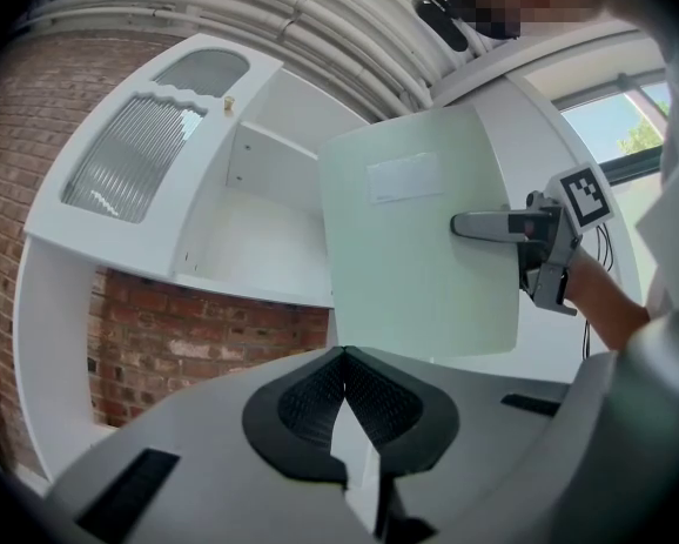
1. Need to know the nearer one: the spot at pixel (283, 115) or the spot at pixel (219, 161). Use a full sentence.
In the depth comparison of the spot at pixel (283, 115) and the spot at pixel (219, 161), the closer one is the spot at pixel (219, 161).
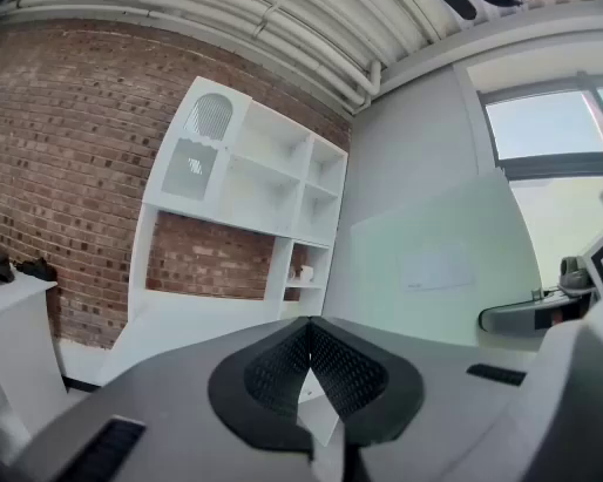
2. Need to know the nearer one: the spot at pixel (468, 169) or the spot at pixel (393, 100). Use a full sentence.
In the depth comparison of the spot at pixel (468, 169) and the spot at pixel (393, 100), the closer one is the spot at pixel (468, 169).
